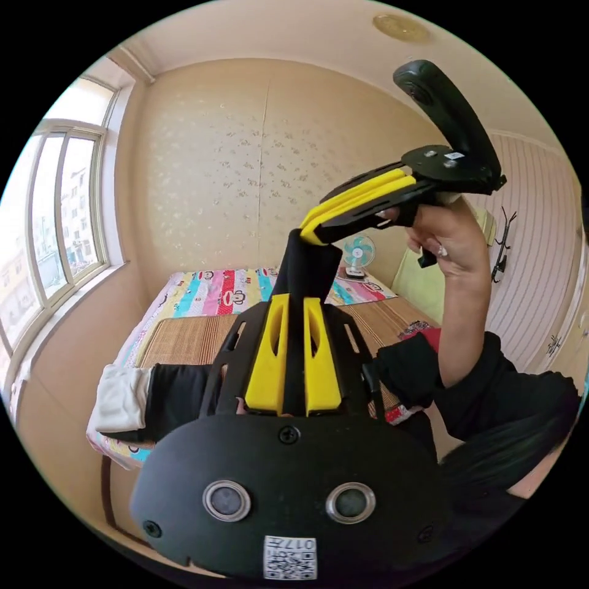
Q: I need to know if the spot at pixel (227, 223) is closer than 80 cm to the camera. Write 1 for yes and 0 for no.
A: 0
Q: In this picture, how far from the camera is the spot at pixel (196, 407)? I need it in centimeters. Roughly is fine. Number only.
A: 48
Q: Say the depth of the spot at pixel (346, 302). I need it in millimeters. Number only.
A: 1330
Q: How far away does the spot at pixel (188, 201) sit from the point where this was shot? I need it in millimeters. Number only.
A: 1321
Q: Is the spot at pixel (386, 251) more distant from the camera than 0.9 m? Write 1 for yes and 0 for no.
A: 1
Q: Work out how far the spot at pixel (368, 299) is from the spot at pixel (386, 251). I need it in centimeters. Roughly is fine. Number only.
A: 99
